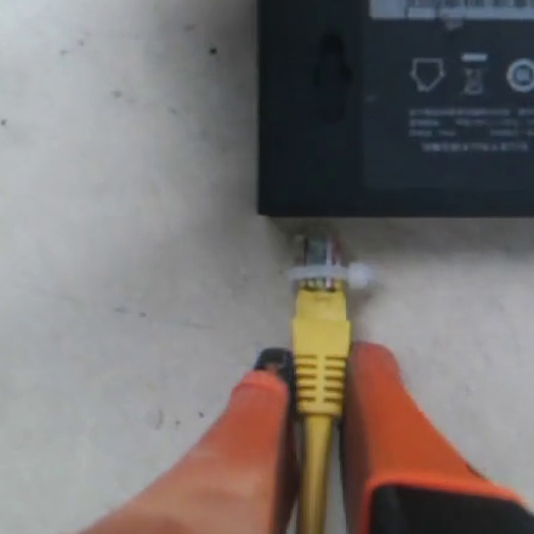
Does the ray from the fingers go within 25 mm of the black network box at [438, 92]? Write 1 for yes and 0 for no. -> 0
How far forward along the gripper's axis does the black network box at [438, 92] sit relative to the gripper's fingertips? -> 0.013 m
